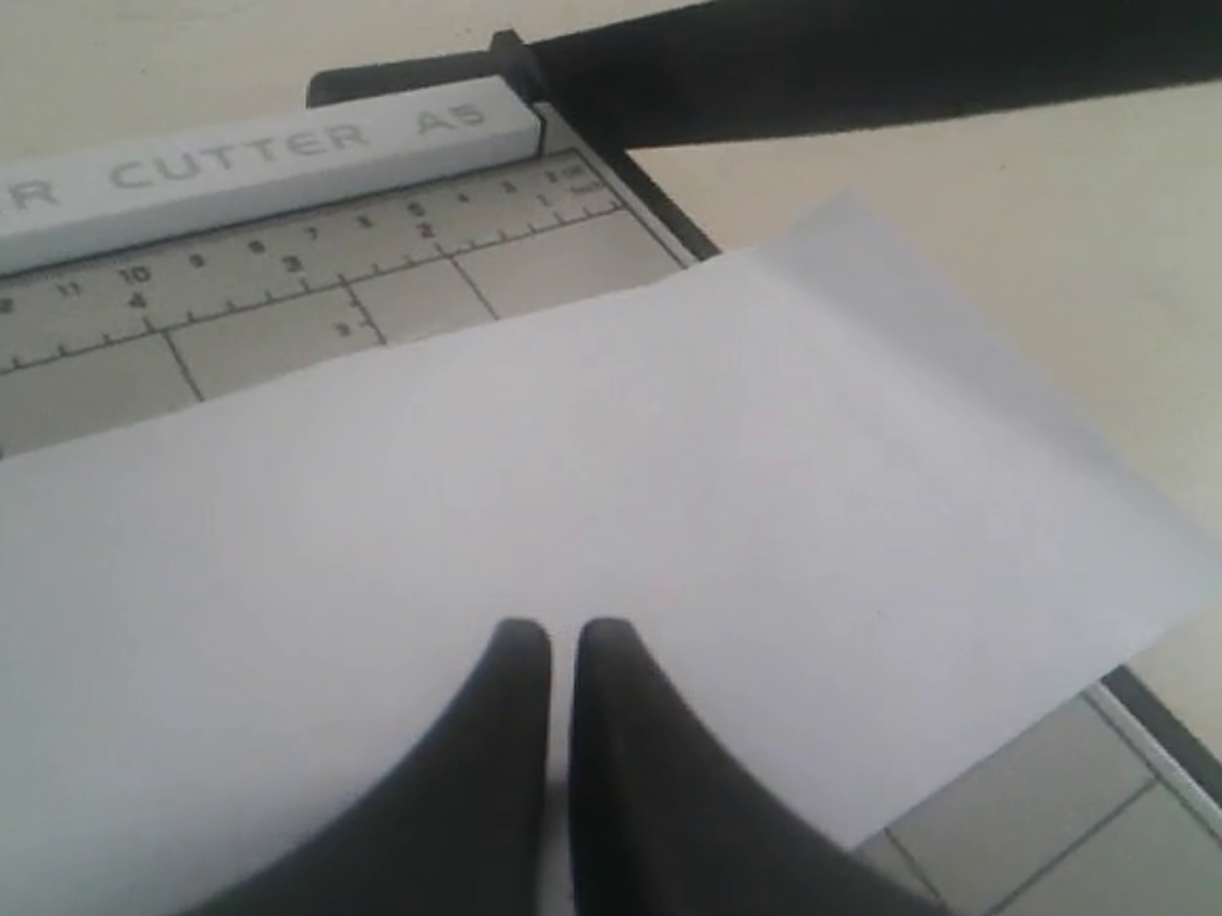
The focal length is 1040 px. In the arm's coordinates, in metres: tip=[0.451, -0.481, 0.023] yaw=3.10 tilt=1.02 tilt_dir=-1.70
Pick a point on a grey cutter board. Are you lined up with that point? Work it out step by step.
Grey cutter board: at (1079, 843)
Where the gripper would land if lowered vertically: (567, 795)
Gap right in the picture ~ 0.070 m
Gap up in the picture ~ -0.003 m
Picture right, in the arm's axes = (cos(yaw), sin(yaw)) = (cos(3.10), sin(3.10)) = (-0.999, 0.042)
Picture up, in the arm's axes = (-sin(yaw), cos(yaw)) = (-0.042, -0.999)
Move = gap right * picture right + gap up * picture up = 0.070 * (-0.999, 0.042) + (-0.003) * (-0.042, -0.999) = (-0.070, 0.006) m
Goal = tip + move = (0.451, -0.481) + (-0.070, 0.006) = (0.381, -0.475) m
Length of the move = sqrt((-0.070)**2 + 0.006**2) = 0.070 m
Lined up (within 0.02 m)? 0.070 >= 0.02, so no
